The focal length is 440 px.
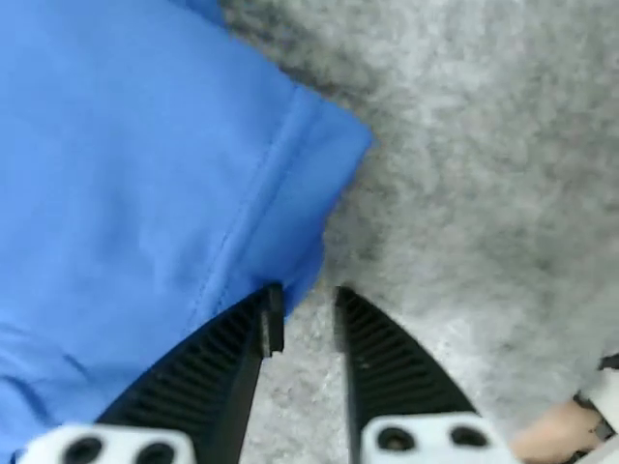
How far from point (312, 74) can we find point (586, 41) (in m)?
0.06

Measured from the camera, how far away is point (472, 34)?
0.10 m

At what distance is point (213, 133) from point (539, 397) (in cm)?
13.1

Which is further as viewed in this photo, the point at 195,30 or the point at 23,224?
the point at 23,224

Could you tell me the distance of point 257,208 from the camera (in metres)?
0.12

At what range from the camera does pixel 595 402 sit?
0.14 m

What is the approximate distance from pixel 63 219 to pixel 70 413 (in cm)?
7.0

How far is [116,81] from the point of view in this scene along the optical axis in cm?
11.6

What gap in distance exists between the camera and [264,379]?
0.482 feet

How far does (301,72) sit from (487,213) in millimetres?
62

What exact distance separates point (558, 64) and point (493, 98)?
0.051ft

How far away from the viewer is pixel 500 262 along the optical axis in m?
0.12

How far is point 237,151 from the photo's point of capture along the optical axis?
0.391 feet

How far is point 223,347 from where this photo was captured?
0.350 feet

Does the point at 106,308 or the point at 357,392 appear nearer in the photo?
the point at 357,392

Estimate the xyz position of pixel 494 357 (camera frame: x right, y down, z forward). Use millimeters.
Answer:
(61, 41, 137)

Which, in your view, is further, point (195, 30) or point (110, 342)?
point (110, 342)

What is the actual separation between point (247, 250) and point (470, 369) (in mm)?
80

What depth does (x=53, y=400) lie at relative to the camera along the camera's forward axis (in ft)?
0.51

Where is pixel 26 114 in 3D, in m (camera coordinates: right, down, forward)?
(-0.074, -0.031, 0.121)

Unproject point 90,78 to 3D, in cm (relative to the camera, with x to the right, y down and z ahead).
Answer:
(-5.5, -3.9, 11.6)

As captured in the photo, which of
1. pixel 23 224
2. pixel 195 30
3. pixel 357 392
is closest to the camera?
pixel 357 392

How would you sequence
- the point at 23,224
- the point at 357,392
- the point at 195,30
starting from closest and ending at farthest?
the point at 357,392
the point at 195,30
the point at 23,224
